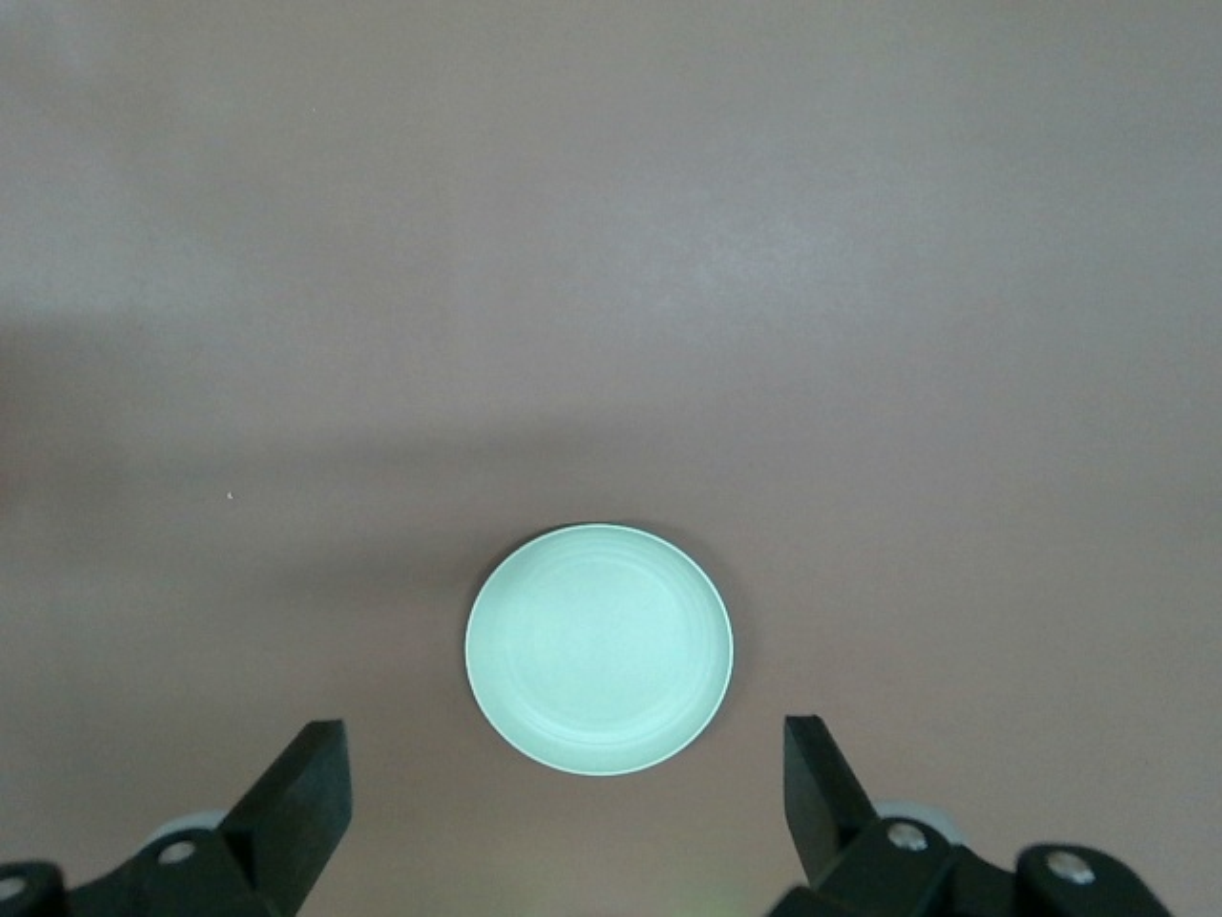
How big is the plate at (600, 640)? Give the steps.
True span ≈ 22.4 cm
Edge pixels: (466, 649), (732, 649)
Span in pixels = 732 - 466 = 266 px
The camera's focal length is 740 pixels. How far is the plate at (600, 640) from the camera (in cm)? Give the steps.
Distance from the camera = focal length · true span / span in pixels = 740 · 22.4 / 266 = 62.3 cm
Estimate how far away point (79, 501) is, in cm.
62.3
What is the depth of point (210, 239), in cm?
58.3
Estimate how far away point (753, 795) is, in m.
0.667
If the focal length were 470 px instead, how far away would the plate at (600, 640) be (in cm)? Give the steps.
Distance from the camera = focal length · true span / span in pixels = 470 · 22.4 / 266 = 39.6 cm
